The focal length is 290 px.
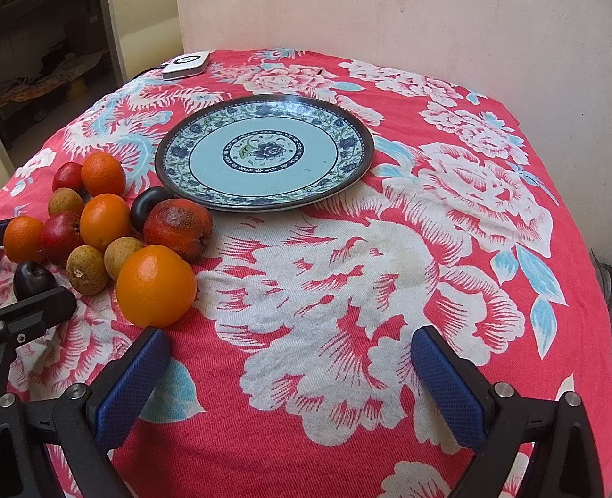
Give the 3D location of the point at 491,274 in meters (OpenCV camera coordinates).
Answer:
(0.103, 0.015, 0.137)

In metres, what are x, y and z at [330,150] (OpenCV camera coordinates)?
(0.018, -0.069, 0.195)

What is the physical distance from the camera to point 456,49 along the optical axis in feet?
1.004

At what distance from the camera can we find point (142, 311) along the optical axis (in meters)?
0.098

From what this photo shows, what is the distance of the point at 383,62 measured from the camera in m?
0.361

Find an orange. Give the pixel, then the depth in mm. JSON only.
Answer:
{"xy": [156, 284], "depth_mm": 98}

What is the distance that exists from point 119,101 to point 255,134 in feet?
0.746

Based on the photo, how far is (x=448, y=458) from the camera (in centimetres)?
8.2

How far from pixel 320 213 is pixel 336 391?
0.310 ft

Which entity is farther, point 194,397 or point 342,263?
point 342,263

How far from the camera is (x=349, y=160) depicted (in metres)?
0.183

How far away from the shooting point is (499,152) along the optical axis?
23.2 cm

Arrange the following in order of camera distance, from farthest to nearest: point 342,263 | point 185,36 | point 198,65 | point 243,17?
point 185,36 > point 243,17 > point 198,65 > point 342,263

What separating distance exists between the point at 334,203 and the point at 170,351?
0.115 m

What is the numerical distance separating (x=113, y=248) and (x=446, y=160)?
0.232m

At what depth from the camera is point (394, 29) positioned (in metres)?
0.316

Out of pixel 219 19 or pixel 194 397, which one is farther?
pixel 219 19

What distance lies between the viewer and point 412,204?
0.167 metres
